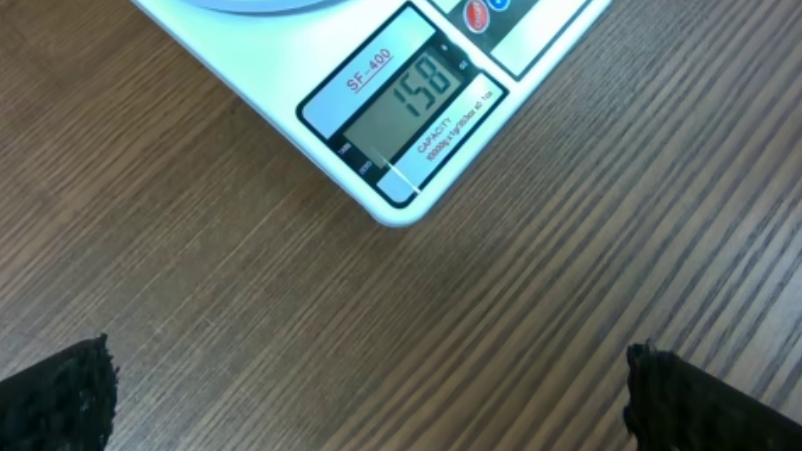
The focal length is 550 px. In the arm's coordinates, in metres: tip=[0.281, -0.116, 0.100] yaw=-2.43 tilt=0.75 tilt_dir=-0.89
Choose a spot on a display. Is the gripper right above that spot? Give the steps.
Display: pixel (424, 85)
Spot straight below the gripper: (371, 359)
Offset right in the picture ≈ 0.019 m
Offset up in the picture ≈ 0.102 m
Picture right, in the arm's axes = (cos(yaw), sin(yaw)) = (cos(-2.43), sin(-2.43)) = (-0.757, -0.653)
Picture up, in the arm's axes = (-sin(yaw), cos(yaw)) = (0.653, -0.757)
Move = offset right × picture right + offset up × picture up = 0.019 × (-0.757, -0.653) + 0.102 × (0.653, -0.757) = (0.052, -0.090) m
Goal = tip + move = (0.281, -0.116) + (0.052, -0.090) = (0.333, -0.206) m
Length of the move = √(0.052² + (-0.090)²) = 0.104 m
Lined up (within 0.02 m)? 0.104 ≥ 0.02, so no
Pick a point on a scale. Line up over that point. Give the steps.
Scale: pixel (387, 36)
Spot straight below the gripper: (371, 359)
Offset right in the picture ≈ 0.004 m
Offset up in the picture ≈ 0.122 m
Picture right, in the arm's axes = (cos(yaw), sin(yaw)) = (cos(-2.43), sin(-2.43)) = (-0.757, -0.653)
Picture up, in the arm's axes = (-sin(yaw), cos(yaw)) = (0.653, -0.757)
Move = offset right × picture right + offset up × picture up = 0.004 × (-0.757, -0.653) + 0.122 × (0.653, -0.757) = (0.077, -0.095) m
Goal = tip + move = (0.281, -0.116) + (0.077, -0.095) = (0.358, -0.211) m
Length of the move = √(0.077² + (-0.095)²) = 0.122 m
Already lined up (within 0.02 m)? 0.122 ≥ 0.02, so no
